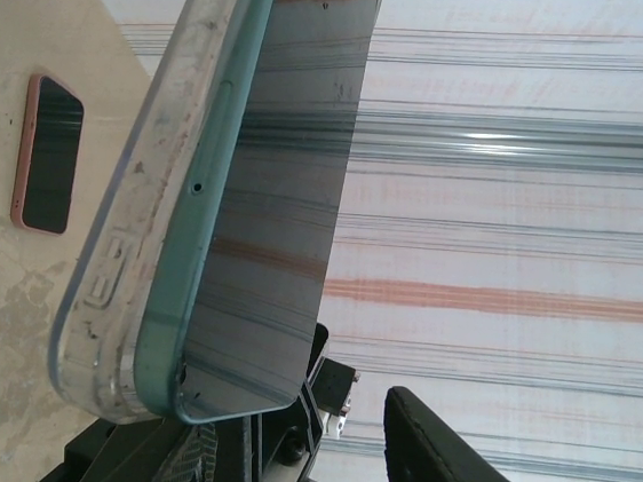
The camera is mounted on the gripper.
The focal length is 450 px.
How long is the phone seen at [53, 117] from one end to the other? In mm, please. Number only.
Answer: 150
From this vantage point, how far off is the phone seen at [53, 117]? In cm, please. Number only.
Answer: 43.9
